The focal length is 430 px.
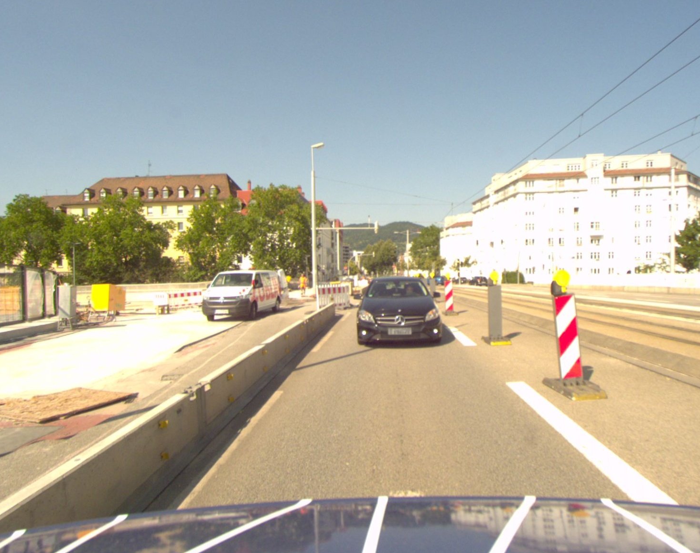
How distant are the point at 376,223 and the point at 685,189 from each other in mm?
69549

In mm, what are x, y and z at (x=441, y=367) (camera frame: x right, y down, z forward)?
(1594, 1564, 7338)

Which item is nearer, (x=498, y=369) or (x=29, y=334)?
(x=498, y=369)

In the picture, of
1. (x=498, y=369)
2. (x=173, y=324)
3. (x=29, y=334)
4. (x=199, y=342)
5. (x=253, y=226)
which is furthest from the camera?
(x=253, y=226)

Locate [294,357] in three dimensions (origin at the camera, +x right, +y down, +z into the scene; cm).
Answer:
(-105, 158, 864)

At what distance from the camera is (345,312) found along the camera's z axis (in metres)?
18.5

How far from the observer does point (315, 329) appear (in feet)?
37.2

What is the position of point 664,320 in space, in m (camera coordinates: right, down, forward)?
(8.47, 1.19, 11.00)

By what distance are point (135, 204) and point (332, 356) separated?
74.4 meters

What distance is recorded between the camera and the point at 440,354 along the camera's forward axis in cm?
847

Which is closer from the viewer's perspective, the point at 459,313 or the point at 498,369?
the point at 498,369

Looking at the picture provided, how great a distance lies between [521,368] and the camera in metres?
6.95

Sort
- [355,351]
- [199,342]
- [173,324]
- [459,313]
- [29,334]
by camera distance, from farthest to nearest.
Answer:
[173,324] → [459,313] → [29,334] → [199,342] → [355,351]

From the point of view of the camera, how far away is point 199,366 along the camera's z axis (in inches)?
333

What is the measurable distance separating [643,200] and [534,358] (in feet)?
279

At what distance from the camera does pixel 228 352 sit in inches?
390

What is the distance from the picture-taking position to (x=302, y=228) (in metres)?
65.5

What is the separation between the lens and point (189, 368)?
8.28 m

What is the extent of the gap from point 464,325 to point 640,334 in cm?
466

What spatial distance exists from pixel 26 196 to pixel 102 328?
78644mm

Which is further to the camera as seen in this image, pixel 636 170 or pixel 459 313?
pixel 636 170

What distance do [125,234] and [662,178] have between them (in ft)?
300

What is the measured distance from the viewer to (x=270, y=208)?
67092 mm
